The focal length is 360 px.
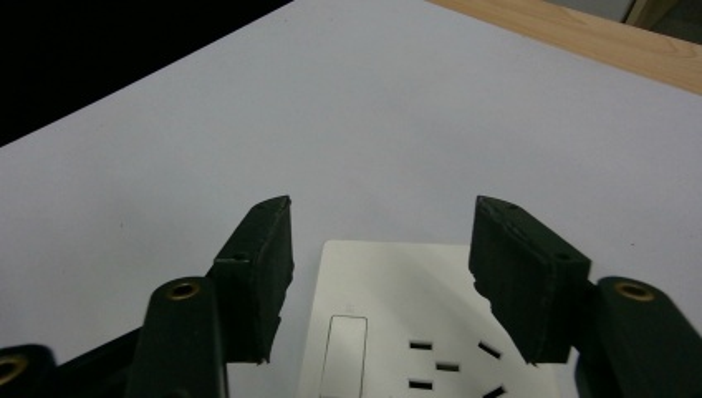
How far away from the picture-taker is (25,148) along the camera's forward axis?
262 millimetres

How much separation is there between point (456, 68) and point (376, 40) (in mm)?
74

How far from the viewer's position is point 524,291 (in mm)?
78

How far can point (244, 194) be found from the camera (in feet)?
0.69

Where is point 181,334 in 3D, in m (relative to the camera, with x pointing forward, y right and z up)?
(0.055, -0.026, -0.021)

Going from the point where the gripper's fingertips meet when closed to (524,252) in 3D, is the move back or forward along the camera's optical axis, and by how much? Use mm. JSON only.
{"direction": "back", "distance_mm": 36}

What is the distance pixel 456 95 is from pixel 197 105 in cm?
18.8

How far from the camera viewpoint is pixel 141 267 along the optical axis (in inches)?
7.43

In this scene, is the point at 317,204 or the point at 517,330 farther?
the point at 317,204

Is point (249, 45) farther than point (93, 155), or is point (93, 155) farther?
point (249, 45)

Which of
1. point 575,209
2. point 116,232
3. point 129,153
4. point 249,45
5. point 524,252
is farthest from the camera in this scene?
point 249,45

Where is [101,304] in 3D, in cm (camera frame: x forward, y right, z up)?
(17.9, -12.4, -5.3)

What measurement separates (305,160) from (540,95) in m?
0.16

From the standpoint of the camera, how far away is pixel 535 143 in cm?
20.9

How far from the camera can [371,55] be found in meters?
0.28

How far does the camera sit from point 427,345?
12.7cm

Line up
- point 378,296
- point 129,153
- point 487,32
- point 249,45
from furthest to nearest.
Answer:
point 249,45
point 487,32
point 129,153
point 378,296

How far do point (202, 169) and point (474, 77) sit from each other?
0.636ft

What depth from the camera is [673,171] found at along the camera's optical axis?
0.19 m

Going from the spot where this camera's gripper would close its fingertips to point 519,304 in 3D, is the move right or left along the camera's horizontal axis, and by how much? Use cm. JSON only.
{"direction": "right", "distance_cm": 2.9}

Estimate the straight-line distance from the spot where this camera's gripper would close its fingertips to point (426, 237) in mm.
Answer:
75

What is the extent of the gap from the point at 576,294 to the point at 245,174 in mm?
188

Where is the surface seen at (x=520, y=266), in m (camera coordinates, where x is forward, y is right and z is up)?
(0.078, 0.037, -0.015)

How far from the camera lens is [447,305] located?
0.440ft

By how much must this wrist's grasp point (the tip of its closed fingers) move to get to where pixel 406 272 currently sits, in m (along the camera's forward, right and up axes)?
(0.032, 0.014, -0.023)

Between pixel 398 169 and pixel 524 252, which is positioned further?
pixel 398 169

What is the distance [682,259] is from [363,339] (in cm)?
14.8
